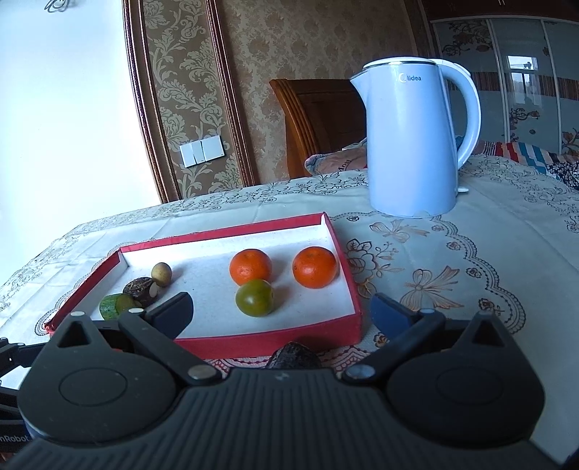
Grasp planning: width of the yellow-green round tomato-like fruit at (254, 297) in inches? Width-wise, the yellow-green round tomato-like fruit at (254, 297) comes in at 1.3 inches.
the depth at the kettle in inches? In camera coordinates, the kettle has a depth of 13.2 inches.
